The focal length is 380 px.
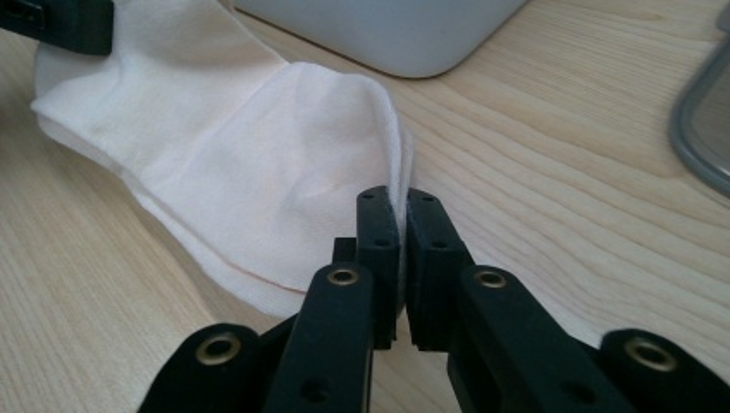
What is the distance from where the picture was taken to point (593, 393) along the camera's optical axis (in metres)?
0.046

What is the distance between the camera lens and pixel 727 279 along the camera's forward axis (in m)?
0.119

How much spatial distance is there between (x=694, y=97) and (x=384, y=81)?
13.6cm

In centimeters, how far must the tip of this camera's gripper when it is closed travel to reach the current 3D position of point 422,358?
4.1

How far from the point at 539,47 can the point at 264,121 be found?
0.147 meters

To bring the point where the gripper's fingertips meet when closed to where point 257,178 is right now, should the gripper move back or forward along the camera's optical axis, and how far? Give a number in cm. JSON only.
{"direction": "forward", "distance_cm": 1.9}

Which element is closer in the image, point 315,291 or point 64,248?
point 315,291

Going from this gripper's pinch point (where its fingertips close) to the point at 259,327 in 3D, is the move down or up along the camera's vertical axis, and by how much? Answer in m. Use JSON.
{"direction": "down", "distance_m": 0.029}

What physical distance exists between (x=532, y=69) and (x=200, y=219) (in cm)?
16.6

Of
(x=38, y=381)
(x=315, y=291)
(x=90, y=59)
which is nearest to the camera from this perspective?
(x=315, y=291)

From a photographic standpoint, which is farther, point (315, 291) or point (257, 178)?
point (257, 178)

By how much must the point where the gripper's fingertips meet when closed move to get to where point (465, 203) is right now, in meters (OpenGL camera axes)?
(0.030, 0.007, -0.032)

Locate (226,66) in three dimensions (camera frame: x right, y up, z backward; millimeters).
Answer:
(-58, 59, -158)

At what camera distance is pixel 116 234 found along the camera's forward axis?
152 millimetres

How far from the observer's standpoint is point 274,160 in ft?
0.441

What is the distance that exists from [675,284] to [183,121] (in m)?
0.184

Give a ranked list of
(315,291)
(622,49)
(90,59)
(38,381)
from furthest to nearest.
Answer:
(622,49)
(90,59)
(38,381)
(315,291)

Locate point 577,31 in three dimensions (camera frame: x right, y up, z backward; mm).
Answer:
(113, 93, -197)

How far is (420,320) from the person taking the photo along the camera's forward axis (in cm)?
7.6

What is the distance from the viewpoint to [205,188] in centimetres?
13.5

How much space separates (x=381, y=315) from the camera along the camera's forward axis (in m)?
0.075

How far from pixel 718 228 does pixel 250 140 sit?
0.171 meters

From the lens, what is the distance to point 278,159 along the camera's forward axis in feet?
0.441

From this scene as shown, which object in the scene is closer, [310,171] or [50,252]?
[310,171]

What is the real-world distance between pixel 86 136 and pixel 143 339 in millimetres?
75

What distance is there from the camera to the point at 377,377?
11.3 centimetres

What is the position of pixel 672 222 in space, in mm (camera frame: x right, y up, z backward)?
(109, -6, -132)
